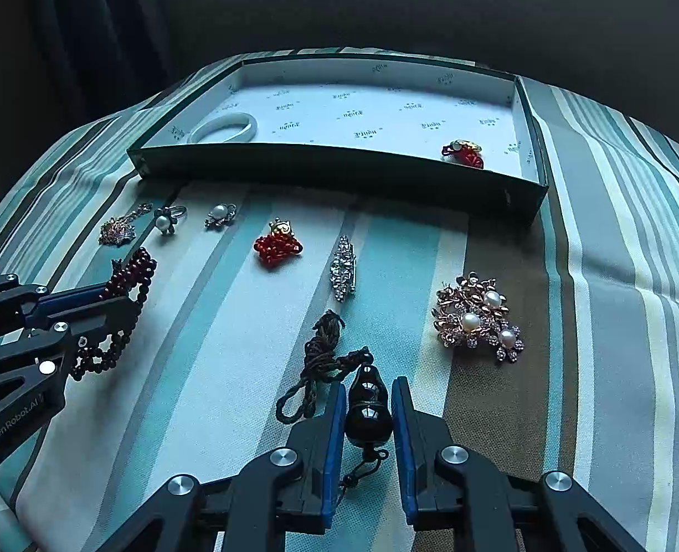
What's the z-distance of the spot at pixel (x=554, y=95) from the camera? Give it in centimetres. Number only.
37.5

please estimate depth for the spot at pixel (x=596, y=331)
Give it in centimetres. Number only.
14.4

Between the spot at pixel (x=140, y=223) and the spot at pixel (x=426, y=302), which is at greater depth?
spot at pixel (x=140, y=223)

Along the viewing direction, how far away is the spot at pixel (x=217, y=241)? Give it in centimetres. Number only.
21.0

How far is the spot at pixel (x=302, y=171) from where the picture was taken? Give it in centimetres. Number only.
22.0

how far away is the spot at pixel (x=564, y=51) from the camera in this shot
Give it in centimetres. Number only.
39.8

